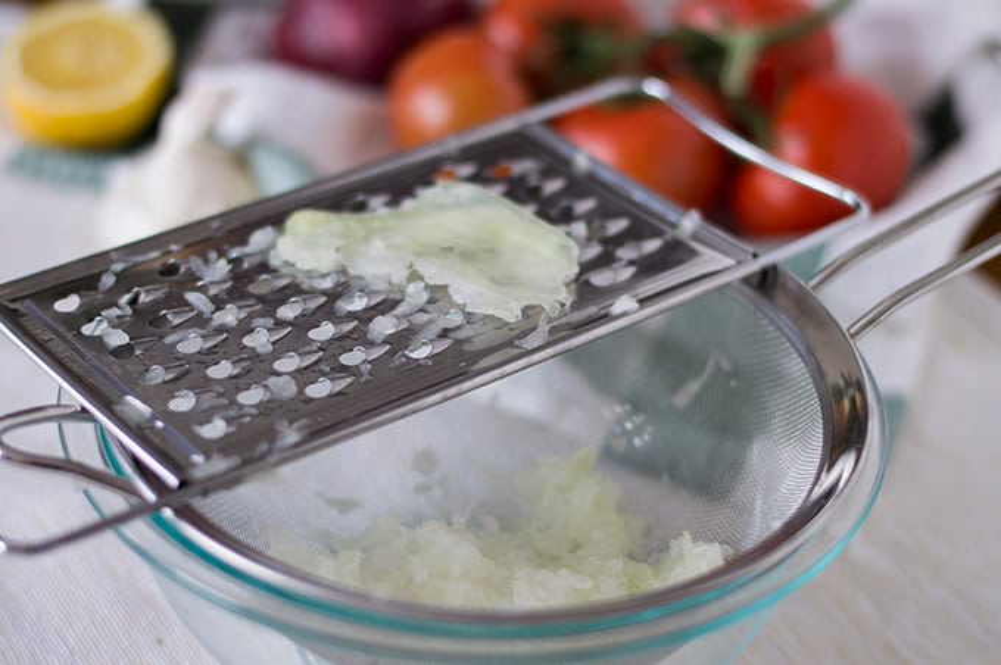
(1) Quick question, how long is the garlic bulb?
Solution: It's about 5.9 centimeters long.
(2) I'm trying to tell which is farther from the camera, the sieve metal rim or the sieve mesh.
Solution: That would be the sieve mesh.
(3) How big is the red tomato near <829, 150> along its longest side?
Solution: close to 5.9 centimeters
